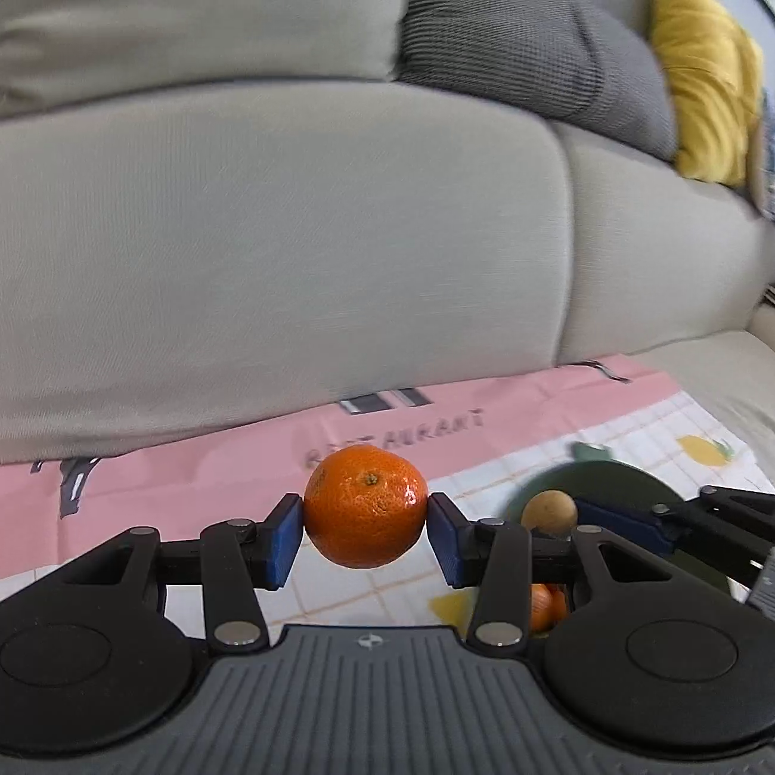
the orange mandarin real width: 1.6 inches
